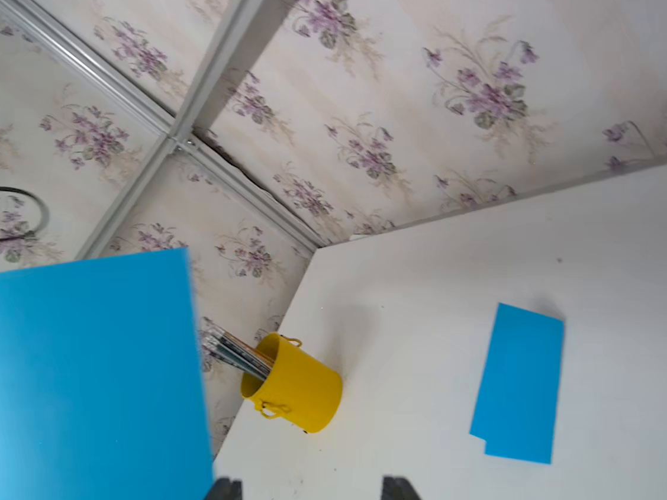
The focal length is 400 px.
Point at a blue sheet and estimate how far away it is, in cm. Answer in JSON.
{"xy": [514, 415], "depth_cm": 33.5}
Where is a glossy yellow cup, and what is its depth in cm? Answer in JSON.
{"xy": [300, 390], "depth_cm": 53.3}
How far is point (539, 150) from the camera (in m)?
0.47
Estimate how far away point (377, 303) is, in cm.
61.1
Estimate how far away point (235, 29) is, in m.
0.49
